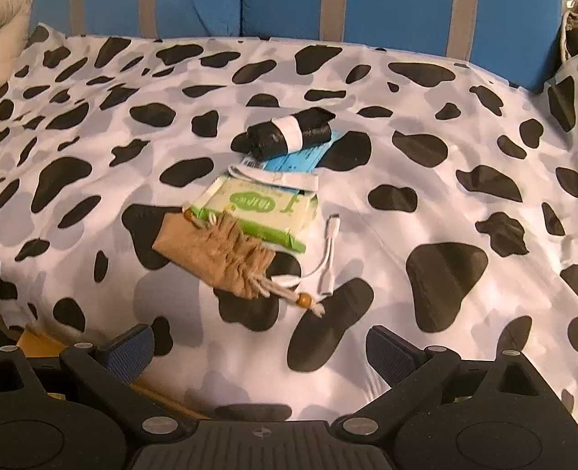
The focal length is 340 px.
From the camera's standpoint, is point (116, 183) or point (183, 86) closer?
point (116, 183)

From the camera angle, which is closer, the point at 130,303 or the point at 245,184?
the point at 130,303

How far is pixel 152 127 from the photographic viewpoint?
43.8 centimetres

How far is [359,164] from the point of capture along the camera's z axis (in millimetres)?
364

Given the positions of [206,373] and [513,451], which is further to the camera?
[206,373]

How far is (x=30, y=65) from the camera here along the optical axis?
22.30 inches

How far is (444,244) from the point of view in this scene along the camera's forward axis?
11.15 inches

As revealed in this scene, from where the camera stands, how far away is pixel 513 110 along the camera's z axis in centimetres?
43.1

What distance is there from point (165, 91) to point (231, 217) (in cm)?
32.4

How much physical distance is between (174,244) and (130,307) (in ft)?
0.23

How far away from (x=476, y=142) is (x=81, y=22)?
0.84 m

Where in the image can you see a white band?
[289, 137]

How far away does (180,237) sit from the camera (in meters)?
0.29

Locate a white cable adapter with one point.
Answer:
(327,253)

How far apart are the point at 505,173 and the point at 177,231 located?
1.216 feet

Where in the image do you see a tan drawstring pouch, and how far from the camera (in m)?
(216, 259), 0.274 m

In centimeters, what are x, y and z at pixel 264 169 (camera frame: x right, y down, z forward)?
(-2.5, -6.9, 35.8)

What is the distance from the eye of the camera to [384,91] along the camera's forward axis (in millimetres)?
460

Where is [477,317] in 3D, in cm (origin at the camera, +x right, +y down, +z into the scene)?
(15.7, 6.7, 24.7)

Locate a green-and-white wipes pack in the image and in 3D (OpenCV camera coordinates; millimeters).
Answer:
(261,212), at (-24, -20, 301)

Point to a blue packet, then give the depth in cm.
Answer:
(303,156), 36.7 cm

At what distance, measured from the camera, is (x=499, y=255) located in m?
0.27
